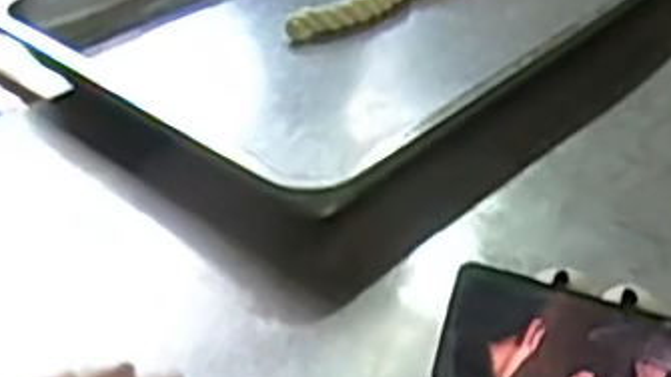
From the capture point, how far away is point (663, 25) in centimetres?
104.4

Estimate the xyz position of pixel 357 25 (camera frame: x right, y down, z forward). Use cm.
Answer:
(2.1, -15.5, 105.6)

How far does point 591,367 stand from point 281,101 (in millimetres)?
441

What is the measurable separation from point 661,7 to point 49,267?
617 mm

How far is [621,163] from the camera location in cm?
87.9

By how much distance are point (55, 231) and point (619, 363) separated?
499 mm

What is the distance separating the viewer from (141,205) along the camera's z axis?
974 millimetres

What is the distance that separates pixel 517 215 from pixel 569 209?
1.64 inches

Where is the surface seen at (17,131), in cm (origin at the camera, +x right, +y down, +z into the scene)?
(-26.7, -4.9, 97.5)

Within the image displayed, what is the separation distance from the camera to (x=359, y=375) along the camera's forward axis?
71.4 cm

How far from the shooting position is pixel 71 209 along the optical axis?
949 mm

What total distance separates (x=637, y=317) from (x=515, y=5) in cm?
52.7

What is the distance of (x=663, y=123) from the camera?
91.6cm

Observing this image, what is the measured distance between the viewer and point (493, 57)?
39.45 inches

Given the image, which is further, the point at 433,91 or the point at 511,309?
the point at 433,91

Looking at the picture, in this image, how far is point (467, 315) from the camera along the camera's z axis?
0.650 meters

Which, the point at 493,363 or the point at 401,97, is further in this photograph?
the point at 401,97

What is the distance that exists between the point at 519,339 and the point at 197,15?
59.4cm

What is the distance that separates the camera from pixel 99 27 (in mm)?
1090

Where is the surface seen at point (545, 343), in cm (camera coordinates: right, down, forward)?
(12.1, 8.9, 63.5)
